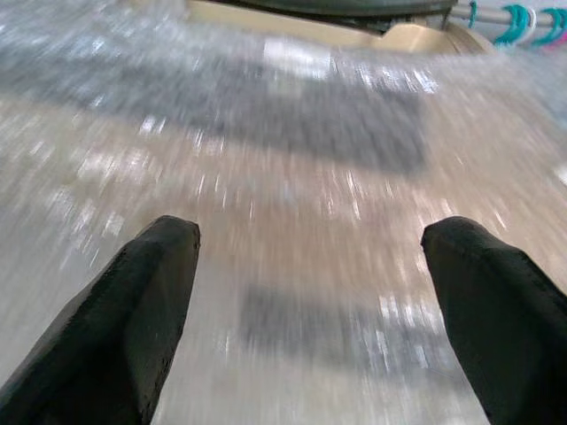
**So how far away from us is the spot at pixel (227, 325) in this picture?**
Around 16.8 centimetres.

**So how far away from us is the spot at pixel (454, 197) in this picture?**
Around 14.2 centimetres.

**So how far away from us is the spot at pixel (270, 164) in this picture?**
Around 14.8 centimetres.

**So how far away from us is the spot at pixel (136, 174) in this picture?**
Around 14.5 centimetres.

